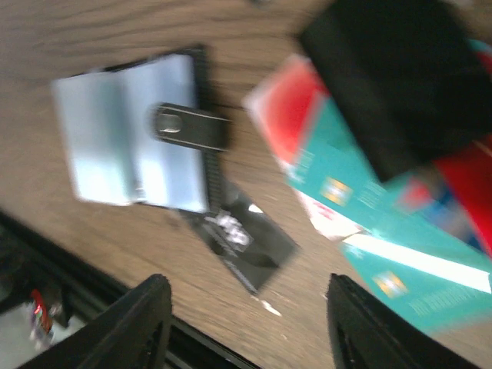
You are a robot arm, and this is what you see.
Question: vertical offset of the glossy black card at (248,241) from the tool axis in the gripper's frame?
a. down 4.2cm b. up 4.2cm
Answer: a

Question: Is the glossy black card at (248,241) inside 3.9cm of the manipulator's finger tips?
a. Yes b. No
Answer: b

